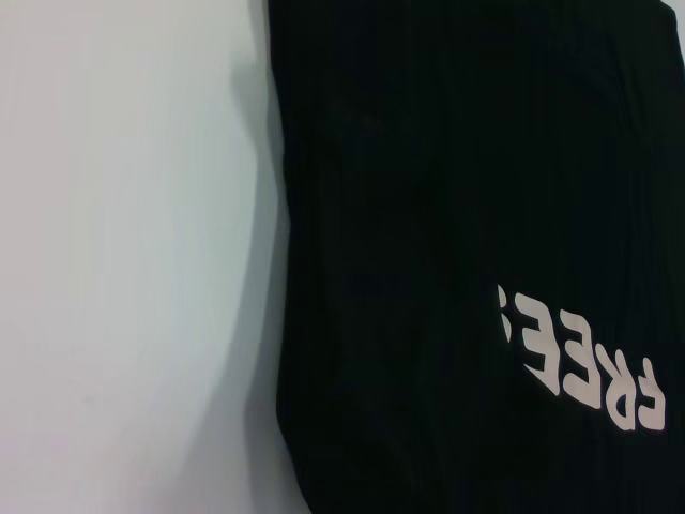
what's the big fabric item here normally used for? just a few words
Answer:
wearing as clothing
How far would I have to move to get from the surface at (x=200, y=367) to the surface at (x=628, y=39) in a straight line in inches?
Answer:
21.6 in.
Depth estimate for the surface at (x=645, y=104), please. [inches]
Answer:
22.8 in.
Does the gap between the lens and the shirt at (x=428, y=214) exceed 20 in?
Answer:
No.
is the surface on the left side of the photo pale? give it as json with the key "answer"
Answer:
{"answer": "yes"}
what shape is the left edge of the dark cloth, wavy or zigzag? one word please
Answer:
wavy
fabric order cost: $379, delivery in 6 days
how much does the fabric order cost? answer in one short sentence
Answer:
the fabric order costs $379.
